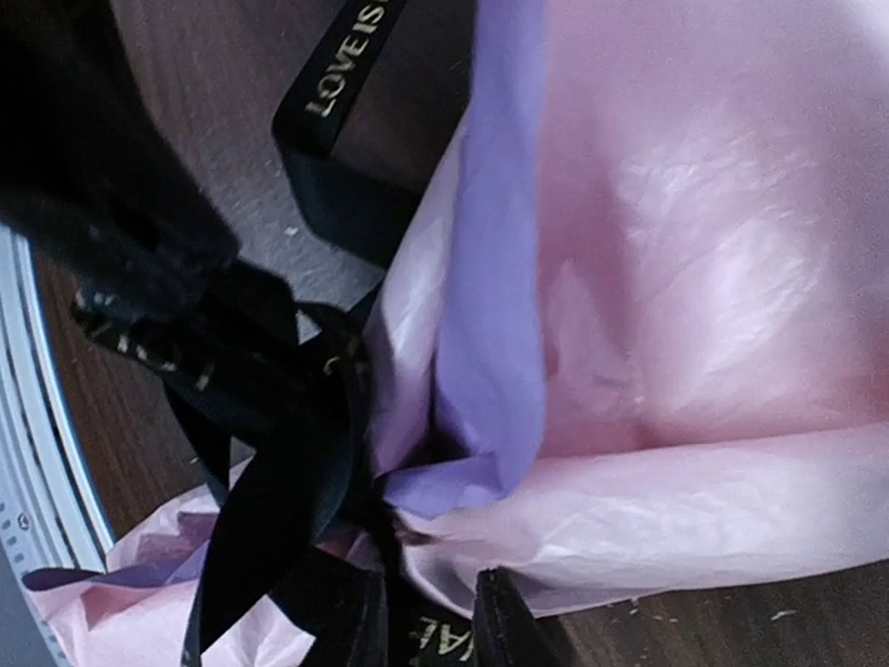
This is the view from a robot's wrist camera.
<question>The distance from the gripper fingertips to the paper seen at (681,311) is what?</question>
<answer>0.078 m</answer>
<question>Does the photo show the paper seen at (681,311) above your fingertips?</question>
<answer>yes</answer>
